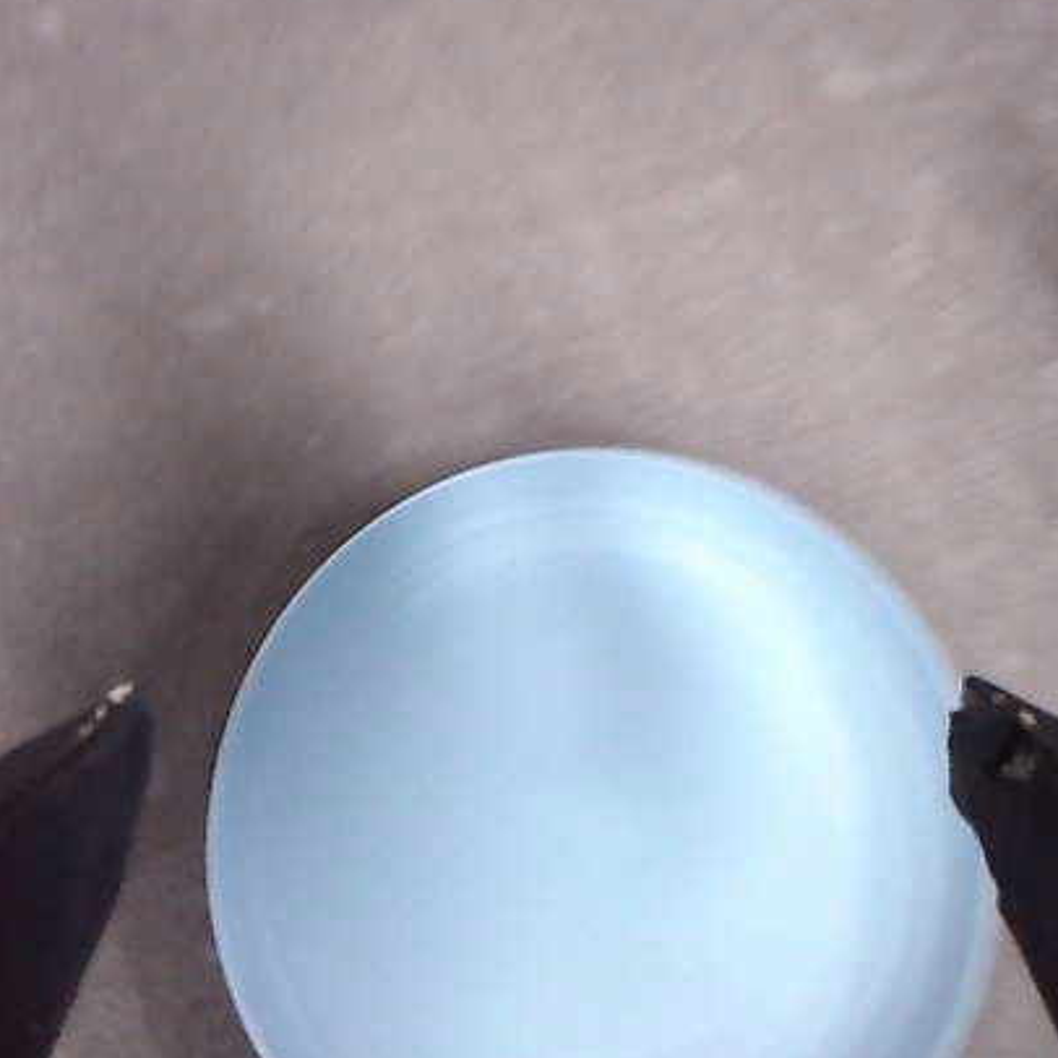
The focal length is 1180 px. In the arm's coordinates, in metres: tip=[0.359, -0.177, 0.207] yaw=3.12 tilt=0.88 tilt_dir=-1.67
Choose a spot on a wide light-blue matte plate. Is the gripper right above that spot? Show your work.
Wide light-blue matte plate: pixel (585, 827)
Going straight down, the gripper lands at: (482, 966)
Offset right in the image ≈ 0.026 m
Offset up in the image ≈ 0.035 m
Image right, in the arm's axes = (cos(yaw), sin(yaw)) = (cos(3.12), sin(3.12)) = (-1.000, 0.022)
Image up, in the arm's axes = (-sin(yaw), cos(yaw)) = (-0.022, -1.000)
Move = offset right × image right + offset up × image up = 0.026 × (-1.000, 0.022) + 0.035 × (-0.022, -1.000) = (-0.027, -0.034) m
New position = tip + move = (0.359, -0.177) + (-0.027, -0.034) = (0.332, -0.211) m
Length of the move = √((-0.027)² + (-0.034)²) = 0.043 m
Lined up (within 0.02 m)? 0.043 ≥ 0.02, so no
